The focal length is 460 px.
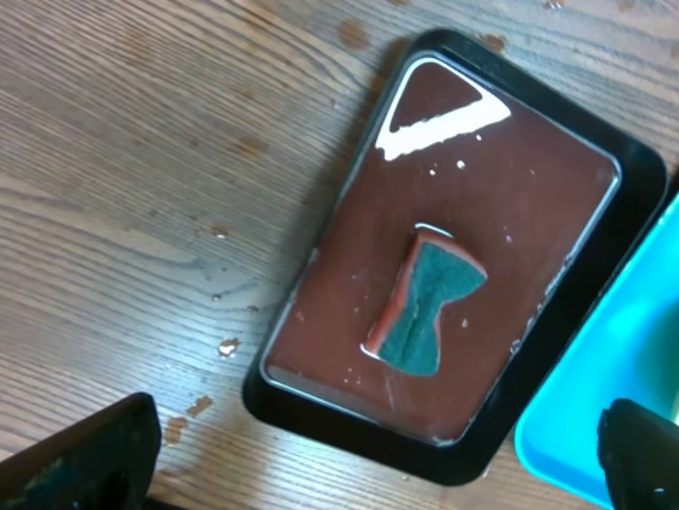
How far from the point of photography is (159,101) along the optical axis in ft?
0.964

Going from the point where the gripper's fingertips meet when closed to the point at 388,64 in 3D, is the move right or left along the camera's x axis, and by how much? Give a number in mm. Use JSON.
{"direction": "right", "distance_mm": 23}

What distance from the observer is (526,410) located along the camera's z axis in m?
0.323

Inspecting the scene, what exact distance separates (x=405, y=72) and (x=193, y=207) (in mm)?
162

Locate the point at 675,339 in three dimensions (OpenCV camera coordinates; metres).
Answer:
(0.267, 0.067, 0.339)

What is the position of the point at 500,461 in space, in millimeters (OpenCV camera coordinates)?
(134, 172, 370)

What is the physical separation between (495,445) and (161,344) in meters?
0.254

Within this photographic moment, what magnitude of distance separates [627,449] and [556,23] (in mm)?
285

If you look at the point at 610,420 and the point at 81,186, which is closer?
the point at 610,420

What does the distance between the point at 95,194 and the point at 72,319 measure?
90mm

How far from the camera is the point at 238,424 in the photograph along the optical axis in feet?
1.172

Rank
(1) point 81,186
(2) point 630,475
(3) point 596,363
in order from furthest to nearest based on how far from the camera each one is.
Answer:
(3) point 596,363 → (1) point 81,186 → (2) point 630,475

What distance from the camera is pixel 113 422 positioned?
0.273 ft

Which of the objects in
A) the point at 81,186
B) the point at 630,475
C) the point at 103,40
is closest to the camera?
the point at 630,475

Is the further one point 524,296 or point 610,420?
point 524,296

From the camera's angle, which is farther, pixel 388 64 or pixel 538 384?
pixel 538 384

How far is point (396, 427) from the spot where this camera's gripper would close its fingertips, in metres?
0.283

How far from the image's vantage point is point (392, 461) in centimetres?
34.2

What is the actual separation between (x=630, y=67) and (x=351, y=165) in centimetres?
19.7

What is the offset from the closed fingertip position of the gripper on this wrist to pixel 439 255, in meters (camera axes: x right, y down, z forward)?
(0.056, -0.034, 0.196)

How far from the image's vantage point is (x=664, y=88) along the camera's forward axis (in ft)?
0.954

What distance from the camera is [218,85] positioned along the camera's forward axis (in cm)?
29.2

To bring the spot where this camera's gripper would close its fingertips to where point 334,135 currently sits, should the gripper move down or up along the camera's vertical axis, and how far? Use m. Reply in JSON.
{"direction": "up", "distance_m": 0.112}

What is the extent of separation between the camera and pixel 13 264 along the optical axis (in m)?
0.322

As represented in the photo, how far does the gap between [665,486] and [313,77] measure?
27.5cm

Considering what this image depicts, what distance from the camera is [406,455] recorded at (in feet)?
1.143

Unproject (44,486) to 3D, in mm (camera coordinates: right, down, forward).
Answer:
(-41, 32, 68)
